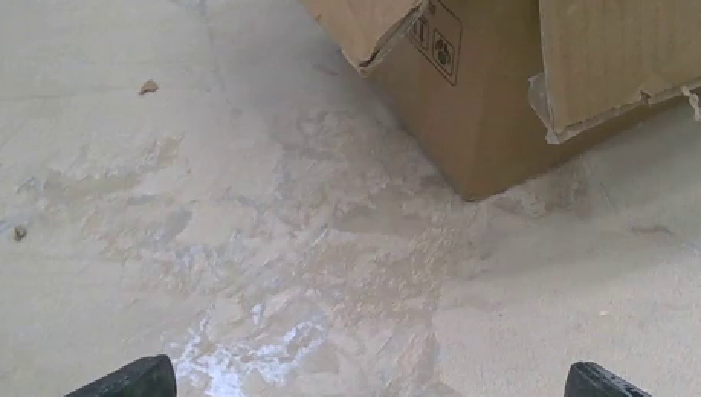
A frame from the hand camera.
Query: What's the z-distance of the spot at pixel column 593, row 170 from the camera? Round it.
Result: About 30 cm.
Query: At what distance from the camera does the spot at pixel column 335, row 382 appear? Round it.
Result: About 24 cm.
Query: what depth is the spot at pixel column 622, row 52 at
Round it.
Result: About 20 cm.
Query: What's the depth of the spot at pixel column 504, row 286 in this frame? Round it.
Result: About 26 cm.
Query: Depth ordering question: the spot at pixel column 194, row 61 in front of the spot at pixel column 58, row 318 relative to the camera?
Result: No.
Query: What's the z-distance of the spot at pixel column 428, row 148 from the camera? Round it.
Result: About 30 cm.
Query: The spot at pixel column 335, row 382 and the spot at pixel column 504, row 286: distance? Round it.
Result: About 8 cm.
